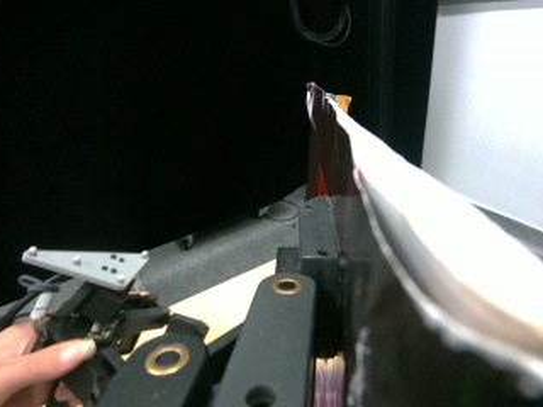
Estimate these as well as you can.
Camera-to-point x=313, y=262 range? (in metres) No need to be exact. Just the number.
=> 0.1
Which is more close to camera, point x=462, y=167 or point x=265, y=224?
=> point x=462, y=167
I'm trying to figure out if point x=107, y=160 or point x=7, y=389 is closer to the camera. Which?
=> point x=7, y=389
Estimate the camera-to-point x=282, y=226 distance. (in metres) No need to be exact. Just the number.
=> 1.8
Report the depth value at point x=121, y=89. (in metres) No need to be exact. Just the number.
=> 1.2
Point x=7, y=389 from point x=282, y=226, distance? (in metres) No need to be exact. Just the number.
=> 1.6
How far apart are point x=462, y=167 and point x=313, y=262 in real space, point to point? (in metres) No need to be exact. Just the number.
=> 1.7
